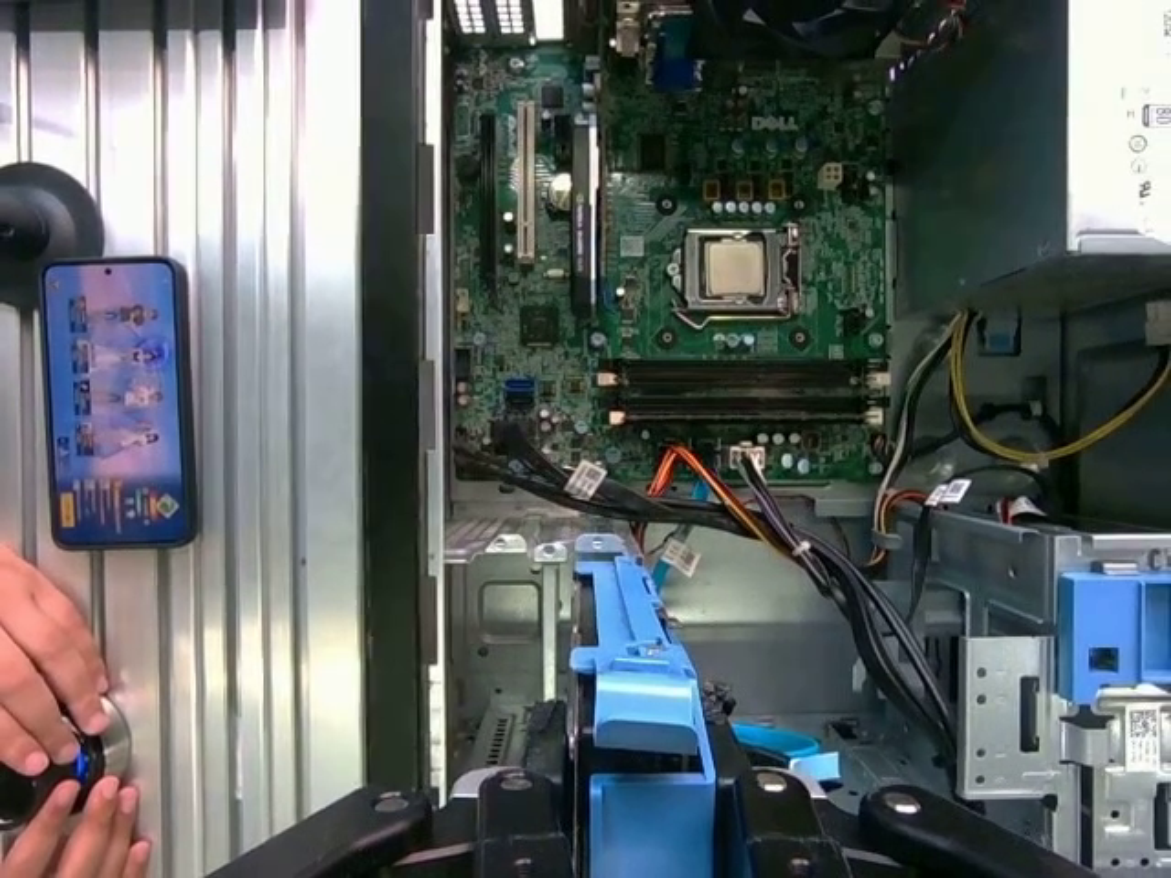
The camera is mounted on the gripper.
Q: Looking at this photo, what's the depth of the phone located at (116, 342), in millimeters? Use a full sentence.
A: Relative to the camera, the phone located at (116, 342) sits at a depth of 408 mm.
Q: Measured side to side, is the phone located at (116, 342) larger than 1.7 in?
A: Yes.
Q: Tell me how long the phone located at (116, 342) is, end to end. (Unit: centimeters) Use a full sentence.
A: A ruler laid along the phone located at (116, 342) would read about 16.5 cm.
